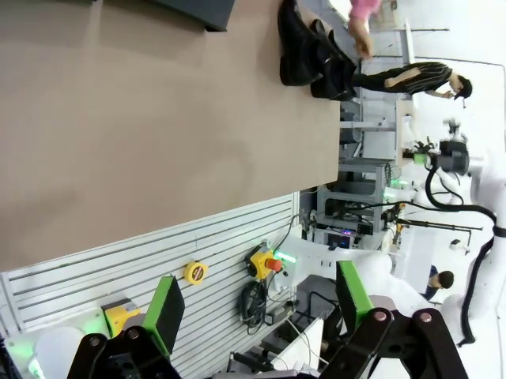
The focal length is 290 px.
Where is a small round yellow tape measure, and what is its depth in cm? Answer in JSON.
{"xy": [195, 270], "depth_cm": 72.7}
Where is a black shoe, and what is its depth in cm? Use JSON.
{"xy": [297, 70], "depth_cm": 67.0}
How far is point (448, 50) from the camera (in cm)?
308.3
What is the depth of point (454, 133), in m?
0.62
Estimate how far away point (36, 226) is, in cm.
31.0
